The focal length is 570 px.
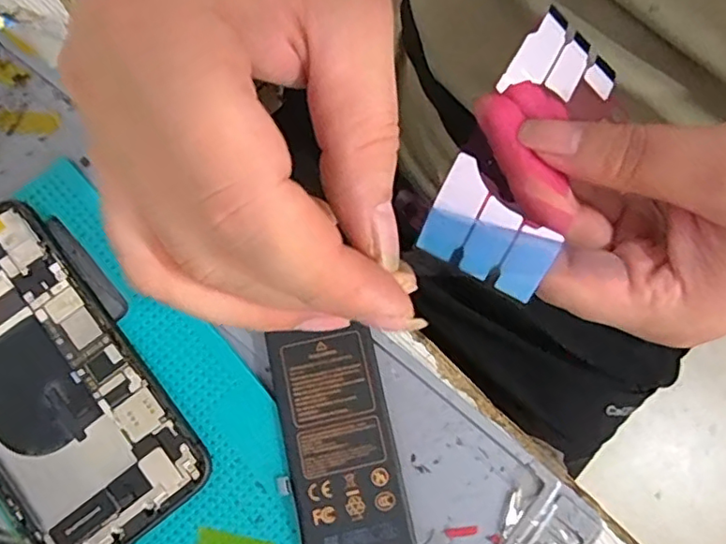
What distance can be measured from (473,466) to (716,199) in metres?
0.139

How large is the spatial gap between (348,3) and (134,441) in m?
0.186

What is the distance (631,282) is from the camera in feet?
0.600

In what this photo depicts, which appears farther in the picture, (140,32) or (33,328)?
(33,328)

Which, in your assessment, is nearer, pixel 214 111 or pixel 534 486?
pixel 214 111

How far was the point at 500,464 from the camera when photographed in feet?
0.789

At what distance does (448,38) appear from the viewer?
1.174 feet

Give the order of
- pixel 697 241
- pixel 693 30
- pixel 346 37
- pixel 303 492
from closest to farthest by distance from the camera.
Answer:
pixel 346 37
pixel 697 241
pixel 303 492
pixel 693 30

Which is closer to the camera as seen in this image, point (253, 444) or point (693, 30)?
point (253, 444)

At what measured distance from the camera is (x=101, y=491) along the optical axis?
229 mm

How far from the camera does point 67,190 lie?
0.260 meters

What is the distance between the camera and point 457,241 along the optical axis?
192mm

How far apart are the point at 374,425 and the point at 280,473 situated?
0.140 ft

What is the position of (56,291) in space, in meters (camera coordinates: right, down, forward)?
(-0.130, 0.008, 0.243)

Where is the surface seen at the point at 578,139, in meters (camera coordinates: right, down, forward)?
(0.073, -0.045, 0.193)

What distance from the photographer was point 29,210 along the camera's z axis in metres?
0.253

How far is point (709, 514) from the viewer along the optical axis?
37.25 inches

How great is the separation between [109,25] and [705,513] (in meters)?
1.140

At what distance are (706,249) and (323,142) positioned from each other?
0.408 ft

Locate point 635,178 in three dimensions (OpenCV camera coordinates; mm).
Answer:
(90, -31, 186)

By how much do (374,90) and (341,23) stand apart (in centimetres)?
1.7

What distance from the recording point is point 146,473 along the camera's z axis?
9.07 inches

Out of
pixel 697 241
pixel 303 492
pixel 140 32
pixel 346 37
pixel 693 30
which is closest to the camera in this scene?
pixel 140 32
